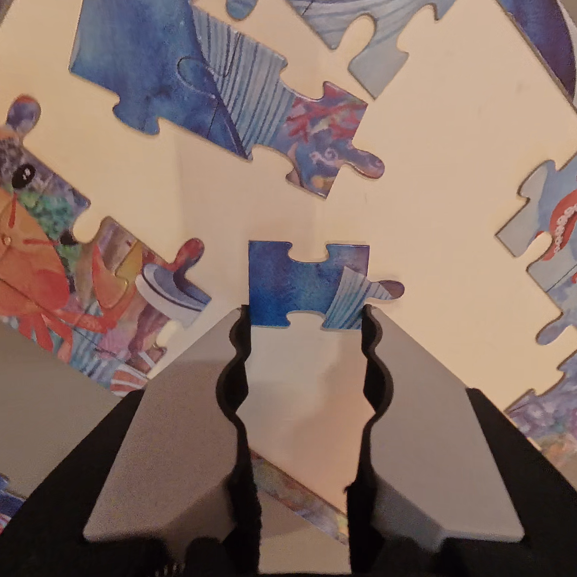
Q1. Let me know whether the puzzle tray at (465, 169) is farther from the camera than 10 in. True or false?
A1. False

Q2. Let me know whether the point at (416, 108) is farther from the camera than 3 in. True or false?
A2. True

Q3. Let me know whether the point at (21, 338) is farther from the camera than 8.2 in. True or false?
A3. False

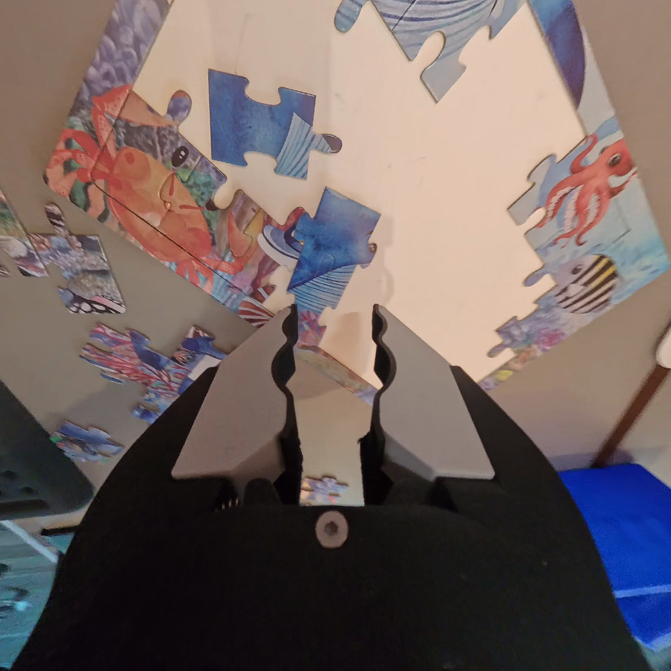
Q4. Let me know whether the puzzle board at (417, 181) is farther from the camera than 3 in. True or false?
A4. True

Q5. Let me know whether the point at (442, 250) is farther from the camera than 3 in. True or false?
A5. True

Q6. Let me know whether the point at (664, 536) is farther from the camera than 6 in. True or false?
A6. True

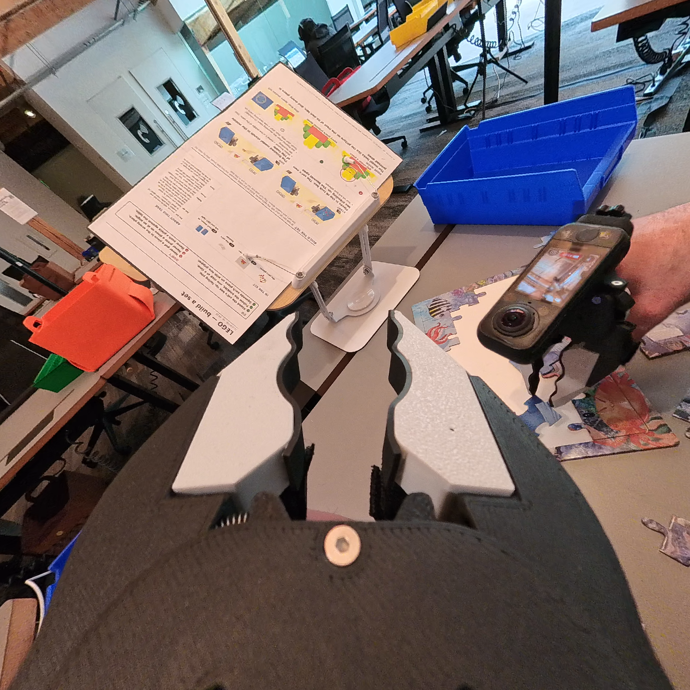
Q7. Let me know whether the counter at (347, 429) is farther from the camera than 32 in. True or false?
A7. False

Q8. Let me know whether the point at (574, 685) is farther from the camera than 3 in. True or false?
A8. False

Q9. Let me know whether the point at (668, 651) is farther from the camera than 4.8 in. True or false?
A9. True

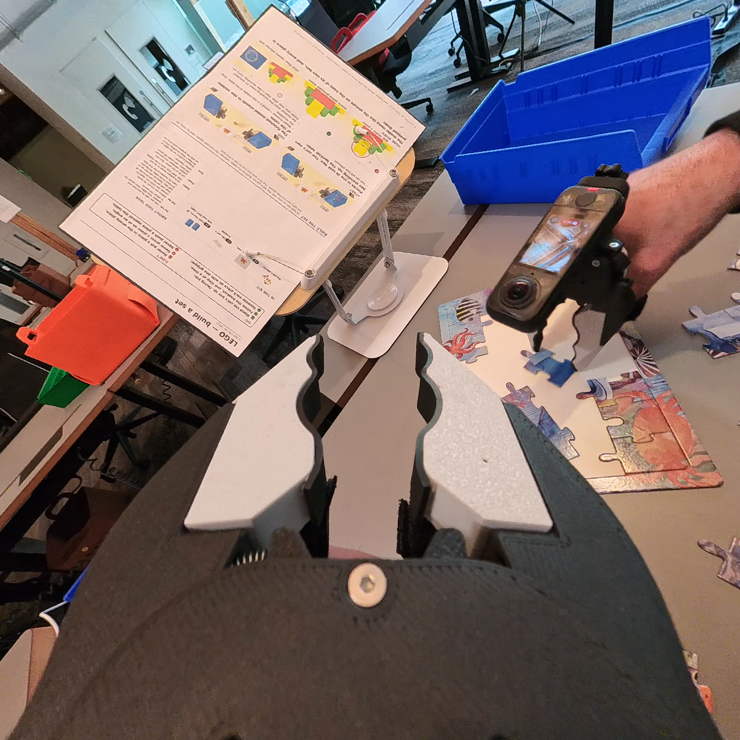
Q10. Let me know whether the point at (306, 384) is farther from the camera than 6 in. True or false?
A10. False

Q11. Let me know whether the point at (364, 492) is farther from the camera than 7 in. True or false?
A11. True

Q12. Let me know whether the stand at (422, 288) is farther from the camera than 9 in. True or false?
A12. True

